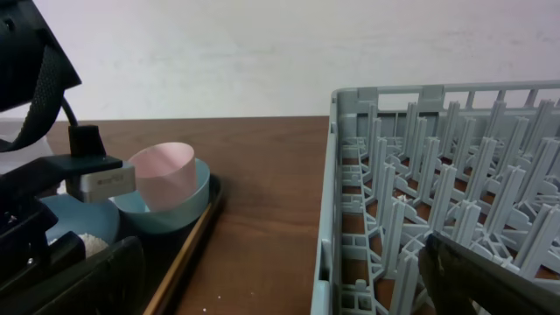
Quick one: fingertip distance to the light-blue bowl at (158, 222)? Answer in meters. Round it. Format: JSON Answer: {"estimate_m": 0.27}
